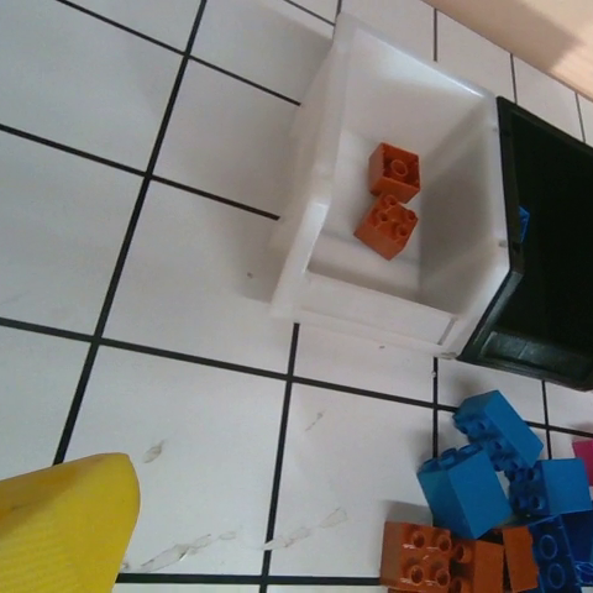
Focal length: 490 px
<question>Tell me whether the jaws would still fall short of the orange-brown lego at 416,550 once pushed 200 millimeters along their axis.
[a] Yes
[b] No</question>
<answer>b</answer>
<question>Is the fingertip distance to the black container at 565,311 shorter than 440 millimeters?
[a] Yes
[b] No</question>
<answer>a</answer>
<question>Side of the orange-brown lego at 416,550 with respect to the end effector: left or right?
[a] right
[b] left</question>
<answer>a</answer>
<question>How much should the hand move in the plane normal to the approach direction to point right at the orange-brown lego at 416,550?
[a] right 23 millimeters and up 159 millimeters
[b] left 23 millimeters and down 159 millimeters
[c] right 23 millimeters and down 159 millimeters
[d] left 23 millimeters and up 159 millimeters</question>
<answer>c</answer>
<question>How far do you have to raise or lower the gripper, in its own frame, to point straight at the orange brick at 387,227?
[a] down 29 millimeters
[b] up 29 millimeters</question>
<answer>a</answer>
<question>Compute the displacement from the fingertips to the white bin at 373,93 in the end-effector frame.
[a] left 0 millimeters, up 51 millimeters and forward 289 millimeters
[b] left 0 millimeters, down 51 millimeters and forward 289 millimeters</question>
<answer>a</answer>
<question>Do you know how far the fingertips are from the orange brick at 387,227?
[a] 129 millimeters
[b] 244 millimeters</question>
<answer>b</answer>
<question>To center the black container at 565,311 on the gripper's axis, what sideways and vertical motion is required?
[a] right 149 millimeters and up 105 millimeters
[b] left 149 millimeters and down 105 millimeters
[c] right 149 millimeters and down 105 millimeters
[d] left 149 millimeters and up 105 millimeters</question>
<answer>c</answer>
